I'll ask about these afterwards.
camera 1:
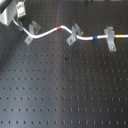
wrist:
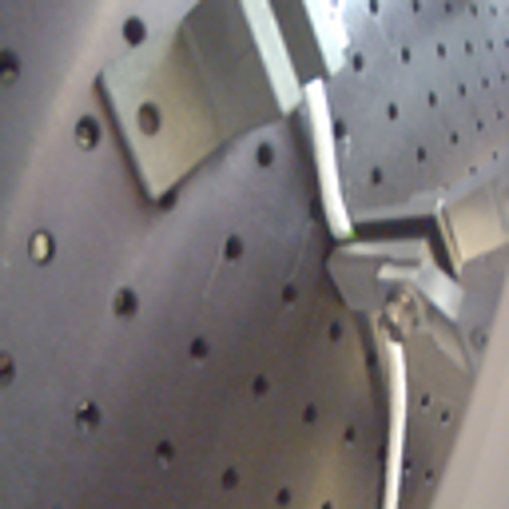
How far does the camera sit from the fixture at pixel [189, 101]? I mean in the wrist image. About 4.3 in
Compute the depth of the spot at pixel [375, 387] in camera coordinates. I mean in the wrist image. About 6.5 in
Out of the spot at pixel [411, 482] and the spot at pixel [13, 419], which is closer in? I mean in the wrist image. The spot at pixel [13, 419]
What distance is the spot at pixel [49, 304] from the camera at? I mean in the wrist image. About 3.7 in
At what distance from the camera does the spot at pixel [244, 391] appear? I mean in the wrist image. About 5.0 in
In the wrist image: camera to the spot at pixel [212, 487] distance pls About 4.8 in
